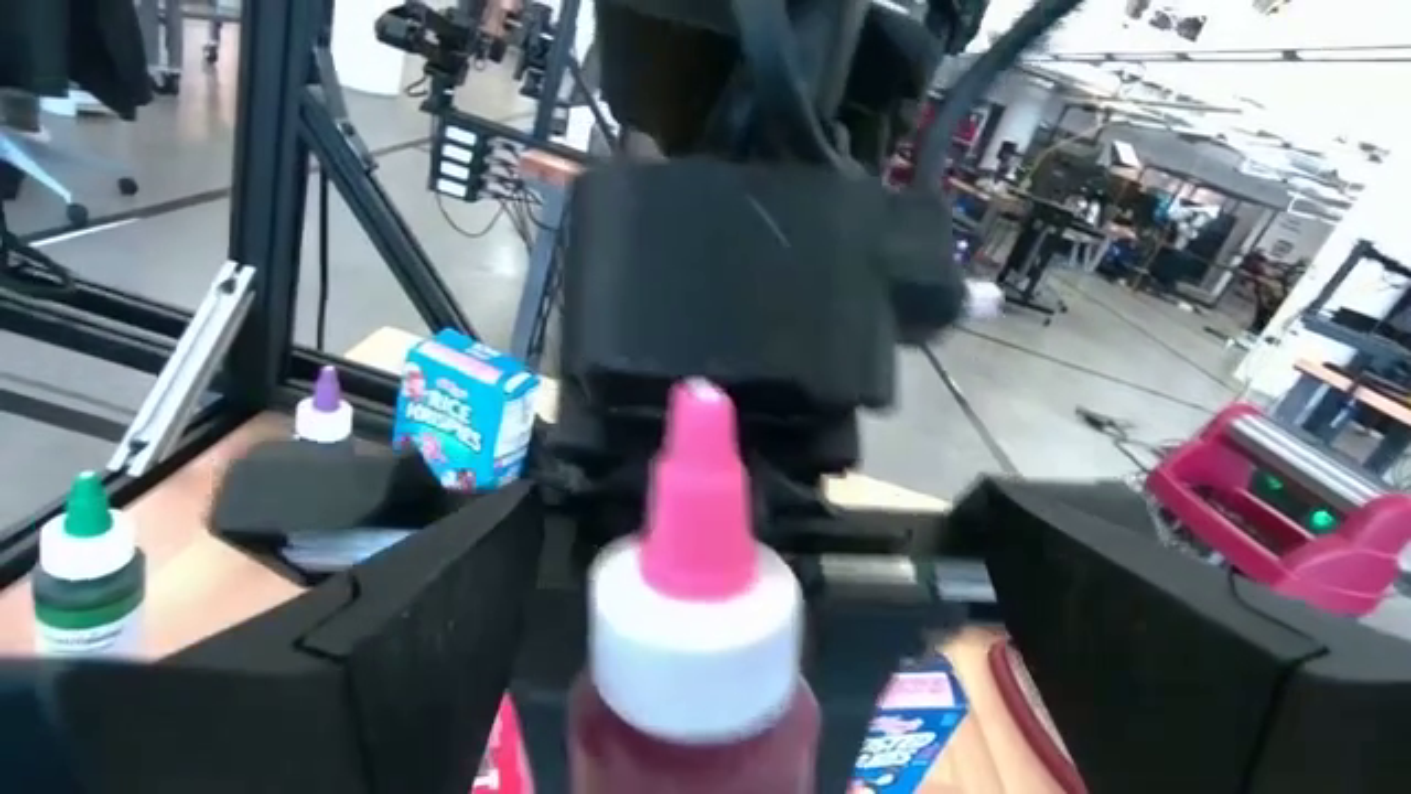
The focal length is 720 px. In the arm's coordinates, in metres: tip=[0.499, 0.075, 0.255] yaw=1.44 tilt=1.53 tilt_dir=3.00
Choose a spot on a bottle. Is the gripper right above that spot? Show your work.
Bottle: pixel (695, 629)
Spot straight below the gripper: (771, 513)
Error right in the image: about -0.011 m
Error up in the image: about -0.025 m
Image right, in the arm's axes = (cos(yaw), sin(yaw)) = (cos(1.44), sin(1.44)) = (0.130, 0.991)
Image up, in the arm's axes = (-sin(yaw), cos(yaw)) = (-0.991, 0.130)
Move = error right * image right + error up * image up = -0.011 * (0.130, 0.991) + (-0.025) * (-0.991, 0.130) = (0.023, -0.014) m
Goal = tip + move = (0.499, 0.075) + (0.023, -0.014) = (0.522, 0.061) m
Distance to move = sqrt(0.023^2 + (-0.014)^2) = 0.027 m
Lined up (within 0.02 m)? 0.027 >= 0.02, so no
